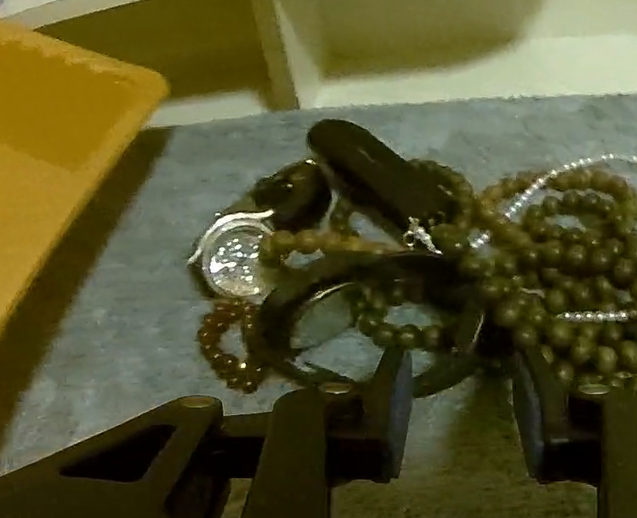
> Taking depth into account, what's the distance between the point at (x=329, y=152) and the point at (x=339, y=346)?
9.3 cm
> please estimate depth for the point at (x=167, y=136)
36.0 cm
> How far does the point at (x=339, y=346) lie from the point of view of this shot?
21.7 cm
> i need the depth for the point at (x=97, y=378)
23.3 cm
